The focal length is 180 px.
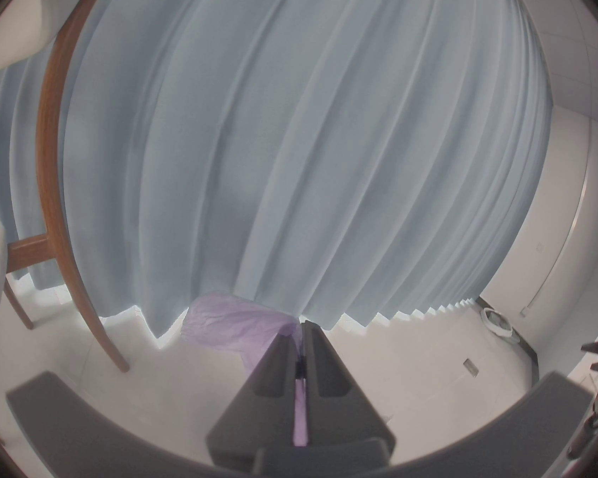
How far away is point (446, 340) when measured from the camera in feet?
2.78

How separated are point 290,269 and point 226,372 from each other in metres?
0.34

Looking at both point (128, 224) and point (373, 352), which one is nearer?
point (128, 224)

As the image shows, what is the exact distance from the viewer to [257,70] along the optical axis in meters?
0.25

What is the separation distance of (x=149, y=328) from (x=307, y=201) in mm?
519

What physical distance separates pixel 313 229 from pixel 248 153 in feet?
0.74

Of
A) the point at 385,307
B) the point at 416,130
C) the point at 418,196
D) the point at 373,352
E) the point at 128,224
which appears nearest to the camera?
the point at 128,224

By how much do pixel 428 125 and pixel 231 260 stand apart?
1.946 feet

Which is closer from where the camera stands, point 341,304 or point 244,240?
point 244,240

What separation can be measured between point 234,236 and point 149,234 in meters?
0.16

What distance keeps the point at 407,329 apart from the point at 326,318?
0.56 meters

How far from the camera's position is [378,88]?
11.79 inches

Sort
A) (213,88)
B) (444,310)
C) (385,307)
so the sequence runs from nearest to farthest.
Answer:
1. (213,88)
2. (385,307)
3. (444,310)

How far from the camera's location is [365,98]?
31.7cm

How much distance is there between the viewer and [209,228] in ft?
1.24

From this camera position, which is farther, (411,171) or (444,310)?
(444,310)

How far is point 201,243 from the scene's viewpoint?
0.40 meters

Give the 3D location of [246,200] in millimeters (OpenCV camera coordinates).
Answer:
(-97, -71, 326)

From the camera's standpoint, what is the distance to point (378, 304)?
684 millimetres

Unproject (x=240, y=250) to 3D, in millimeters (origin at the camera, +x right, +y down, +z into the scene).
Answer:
(-119, 23, 360)

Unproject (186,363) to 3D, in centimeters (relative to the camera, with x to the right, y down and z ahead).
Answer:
(-29.6, 33.6, 38.3)

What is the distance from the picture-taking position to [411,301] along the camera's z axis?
2.913ft

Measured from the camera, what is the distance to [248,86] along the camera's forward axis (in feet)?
0.87
